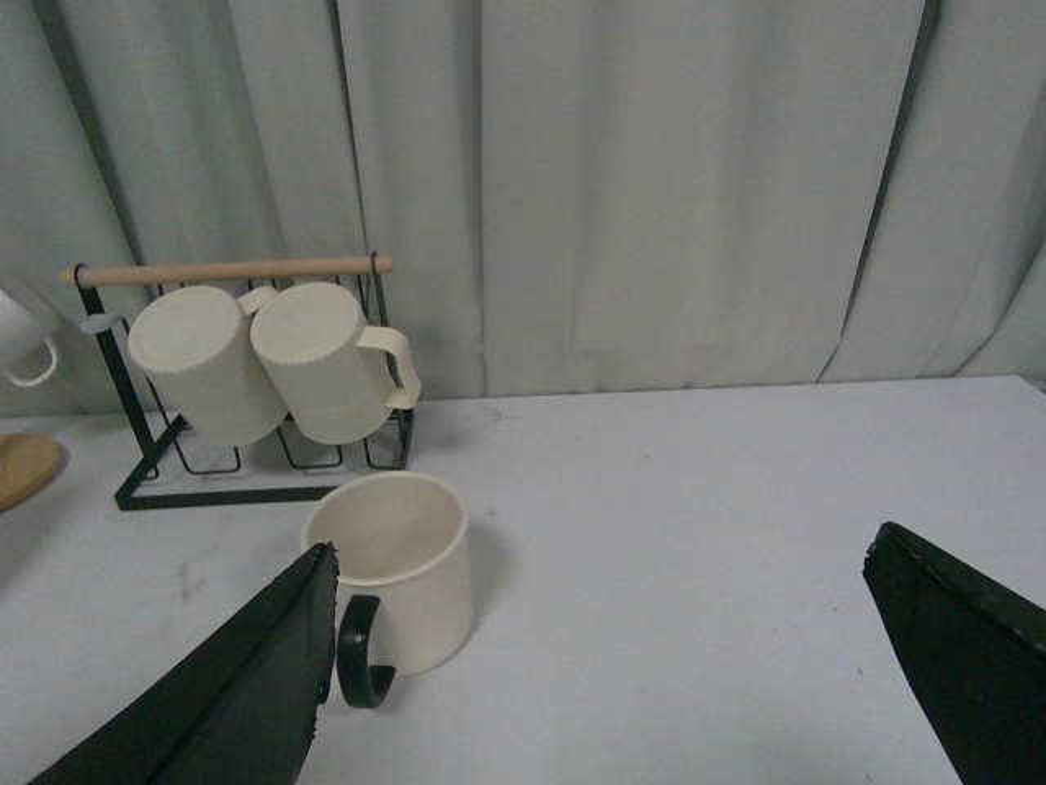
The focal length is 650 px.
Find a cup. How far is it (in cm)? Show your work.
Location: (394, 524)
Edge pixels: (369, 476), (424, 671)
Span in pixels = √((424 - 369)² + (671 - 476)²) = 203 px
Physical span ≈ 12.0 cm
Distance from the camera = focal length × physical span / span in pixels = 650 × 12.0 / 203 = 38.4 cm
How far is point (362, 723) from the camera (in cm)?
35.7
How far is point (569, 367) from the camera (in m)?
0.64
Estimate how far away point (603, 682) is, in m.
0.38
